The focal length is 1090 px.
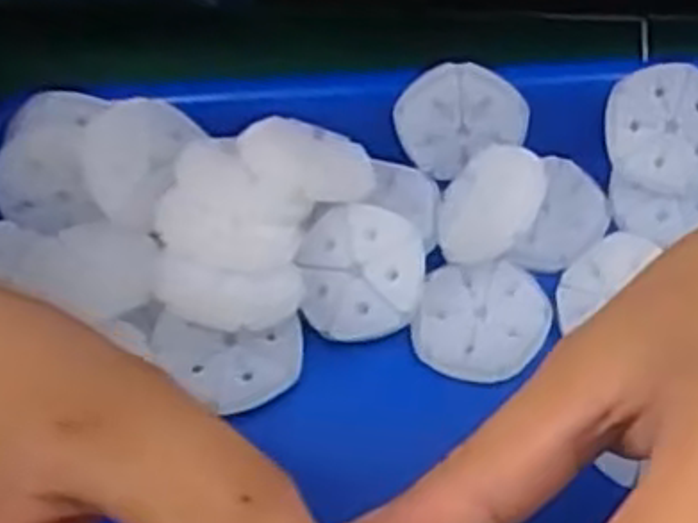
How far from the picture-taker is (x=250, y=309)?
30.4 centimetres

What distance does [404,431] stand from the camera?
1.011ft

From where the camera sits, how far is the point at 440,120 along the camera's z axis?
327 mm

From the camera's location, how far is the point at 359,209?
1.042 feet

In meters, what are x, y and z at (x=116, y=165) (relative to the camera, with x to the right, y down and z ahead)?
(-0.060, -0.026, 0.329)

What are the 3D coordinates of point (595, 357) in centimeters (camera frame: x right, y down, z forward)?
(5.0, 2.0, 21.6)

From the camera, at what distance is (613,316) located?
0.735ft

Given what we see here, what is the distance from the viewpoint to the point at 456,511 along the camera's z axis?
212mm

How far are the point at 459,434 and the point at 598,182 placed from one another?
9.0 cm

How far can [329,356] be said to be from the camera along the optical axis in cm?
31.7

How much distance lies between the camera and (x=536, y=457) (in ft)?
0.693

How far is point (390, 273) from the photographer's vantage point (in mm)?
312

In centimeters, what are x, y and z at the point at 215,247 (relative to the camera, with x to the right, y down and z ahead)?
(-3.3, -0.3, 30.7)

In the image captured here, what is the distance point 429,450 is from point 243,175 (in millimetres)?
91
